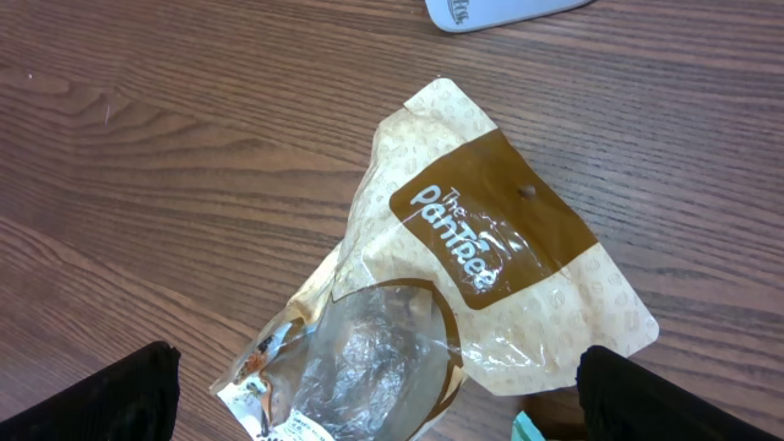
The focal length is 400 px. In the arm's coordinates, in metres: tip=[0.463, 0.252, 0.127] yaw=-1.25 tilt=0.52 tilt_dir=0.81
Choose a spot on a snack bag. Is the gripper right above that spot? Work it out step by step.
Snack bag: pixel (467, 287)
Going straight down, the gripper lands at: (439, 302)
Error right in the image ≈ 0.012 m
Error up in the image ≈ 0.008 m
Image right, in the arm's axes = (cos(yaw), sin(yaw)) = (cos(-1.25), sin(-1.25)) = (0.315, -0.949)
Image up, in the arm's axes = (-sin(yaw), cos(yaw)) = (0.949, 0.315)
Move = error right × image right + error up × image up = 0.012 × (0.315, -0.949) + 0.008 × (0.949, 0.315) = (0.011, -0.009) m
Target = tip + move = (0.463, 0.252) + (0.011, -0.009) = (0.474, 0.243) m
Length of the move = √(0.011² + (-0.009)²) = 0.014 m
Lined up (within 0.02 m)? 0.014 < 0.02, so yes
